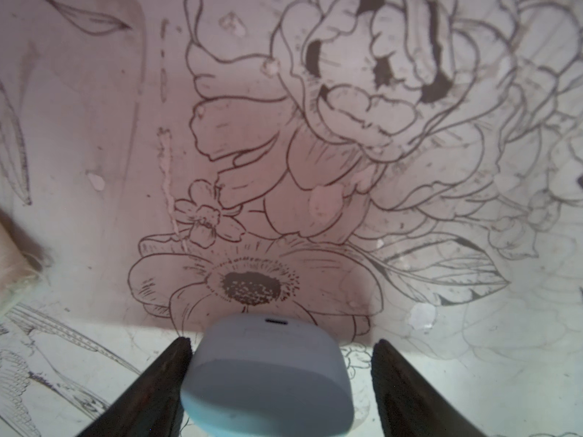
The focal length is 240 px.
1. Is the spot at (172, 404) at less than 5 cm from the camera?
no
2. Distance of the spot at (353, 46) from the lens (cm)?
6.8 cm
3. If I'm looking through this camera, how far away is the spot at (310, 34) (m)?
0.067 m
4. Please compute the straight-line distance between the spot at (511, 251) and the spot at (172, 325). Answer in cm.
13.2 cm
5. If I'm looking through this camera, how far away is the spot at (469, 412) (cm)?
11.4 cm
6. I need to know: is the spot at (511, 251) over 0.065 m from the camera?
yes
